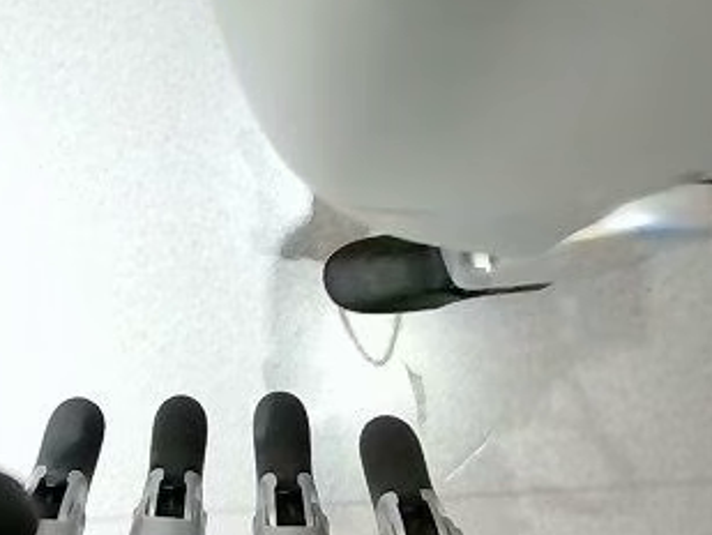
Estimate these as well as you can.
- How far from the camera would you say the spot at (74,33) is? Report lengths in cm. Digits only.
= 58.7
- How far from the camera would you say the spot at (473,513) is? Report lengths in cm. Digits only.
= 58.6
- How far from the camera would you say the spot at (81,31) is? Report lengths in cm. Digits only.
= 58.7
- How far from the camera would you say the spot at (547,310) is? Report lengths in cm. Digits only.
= 59.3
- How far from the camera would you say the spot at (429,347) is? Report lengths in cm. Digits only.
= 59.0
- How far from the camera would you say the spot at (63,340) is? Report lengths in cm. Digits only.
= 58.0
